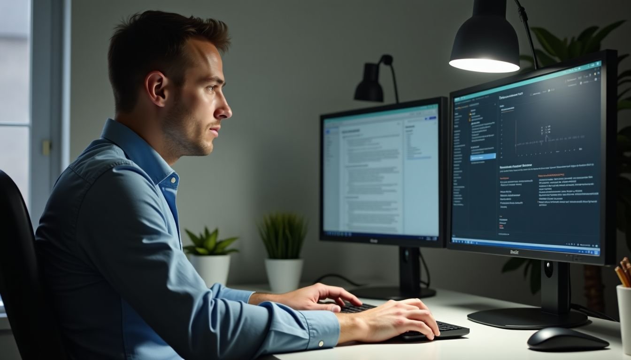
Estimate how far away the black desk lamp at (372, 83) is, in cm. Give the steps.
Endpoints: (383, 54), (383, 102)
Real size ≈ 16.1 cm
Size in the image = 102 - 54 = 48 px
Focal length ≈ 590 px
Distance from the camera = focal length · real size / size in the image = 590 · 16.1 / 48 = 197.9 cm
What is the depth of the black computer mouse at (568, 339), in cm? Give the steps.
Endpoints: (527, 343), (609, 343)
Real size ≈ 13.8 cm
Size in the image = 609 - 527 = 82 px
Distance from the camera = focal length · real size / size in the image = 590 · 13.8 / 82 = 99.3 cm
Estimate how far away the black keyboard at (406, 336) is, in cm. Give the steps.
Endpoints: (341, 307), (463, 336)
Real size ≈ 23.1 cm
Size in the image = √((463 - 341)² + (336 - 307)²) = 125 px
Distance from the camera = focal length · real size / size in the image = 590 · 23.1 / 125 = 109.0 cm
